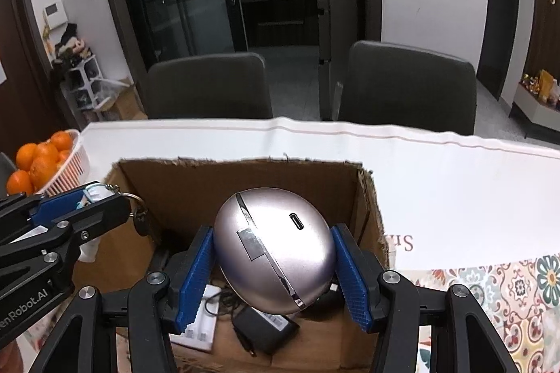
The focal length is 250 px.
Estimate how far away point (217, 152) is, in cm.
44.3
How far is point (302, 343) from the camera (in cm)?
19.9
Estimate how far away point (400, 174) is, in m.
0.35
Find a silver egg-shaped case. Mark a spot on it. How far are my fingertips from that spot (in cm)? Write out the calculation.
Where the fingertips would meet: pixel (274, 234), depth: about 12.9 cm
Silver egg-shaped case: pixel (274, 247), depth: about 9.3 cm
Forward = object depth - fingertip depth = 9.3 - 12.9 = -3.6 cm
Right of the fingertips: about 0.0 cm
Down from the fingertips: about -0.5 cm
Straight-line distance = sqrt(forward^2 + right^2 + down^2) = sqrt((-3.6)^2 + 0.0^2 + (-0.5)^2) = 3.6 cm
